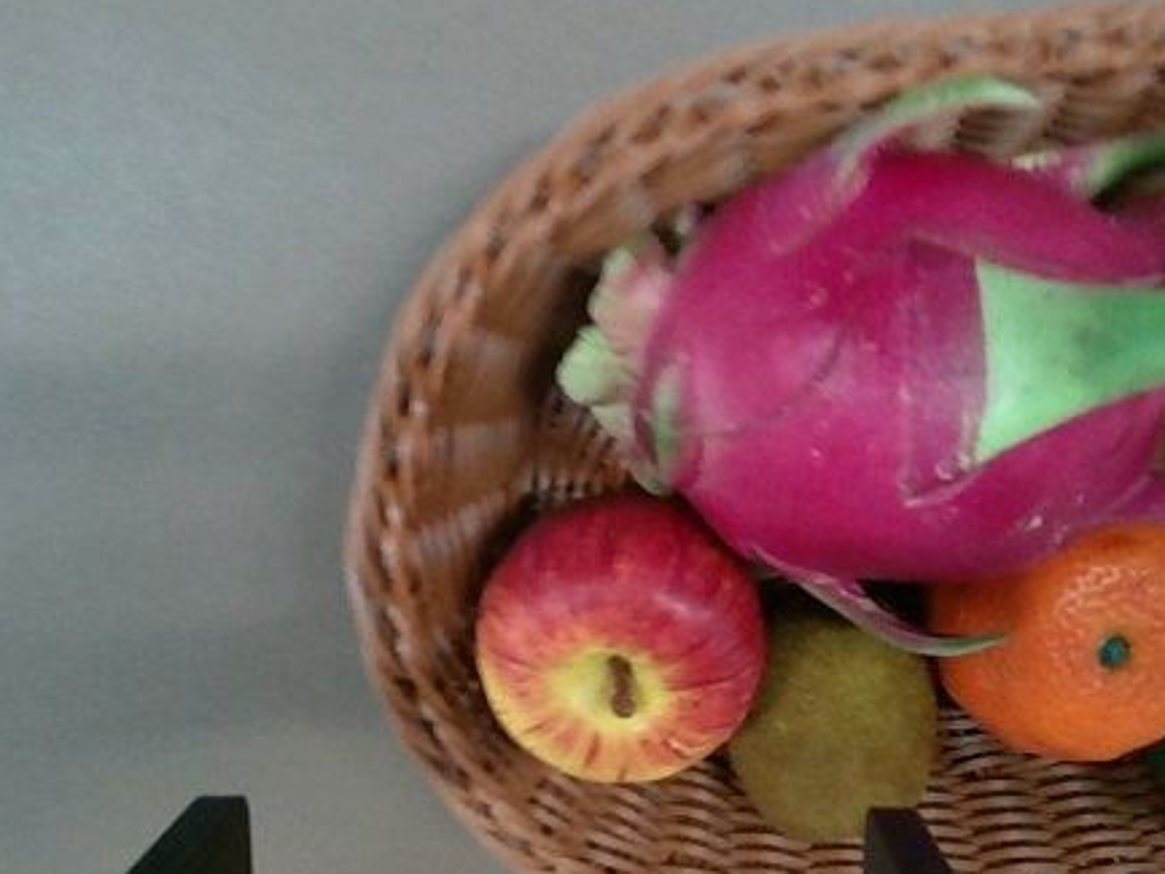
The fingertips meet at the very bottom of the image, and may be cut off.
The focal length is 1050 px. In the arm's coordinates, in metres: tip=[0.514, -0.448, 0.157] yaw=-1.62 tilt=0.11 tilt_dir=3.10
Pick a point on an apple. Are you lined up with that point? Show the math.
Apple: pixel (620, 641)
Where the gripper would land: (580, 664)
Error right in the image ≈ 0.010 m
Error up in the image ≈ 0.006 m
Image right, in the arm's axes = (cos(yaw), sin(yaw)) = (cos(-1.62), sin(-1.62)) = (-0.049, -0.999)
Image up, in the arm's axes = (-sin(yaw), cos(yaw)) = (0.999, -0.049)
Move = error right × image right + error up × image up = 0.010 × (-0.049, -0.999) + 0.006 × (0.999, -0.049) = (0.006, -0.010) m
New position = tip + move = (0.514, -0.448) + (0.006, -0.010) = (0.520, -0.458) m
Length of the move = √(0.006² + (-0.010)²) = 0.012 m
Lined up (within 0.02 m)? 0.012 < 0.02, so yes
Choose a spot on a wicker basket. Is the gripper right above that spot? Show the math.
Wicker basket: pixel (1074, 851)
Where the gripper would land: (580, 664)
Error right in the image ≈ 0.140 m
Error up in the image ≈ -0.077 m
Image right, in the arm's axes = (cos(yaw), sin(yaw)) = (cos(-1.62), sin(-1.62)) = (-0.049, -0.999)
Image up, in the arm's axes = (-sin(yaw), cos(yaw)) = (0.999, -0.049)
Move = error right × image right + error up × image up = 0.140 × (-0.049, -0.999) + (-0.077) × (0.999, -0.049) = (-0.084, -0.136) m
New position = tip + move = (0.514, -0.448) + (-0.084, -0.136) = (0.430, -0.584) m
Length of the move = √((-0.084)² + (-0.136)²) = 0.160 m
Lined up (within 0.02 m)? 0.160 ≥ 0.02, so no
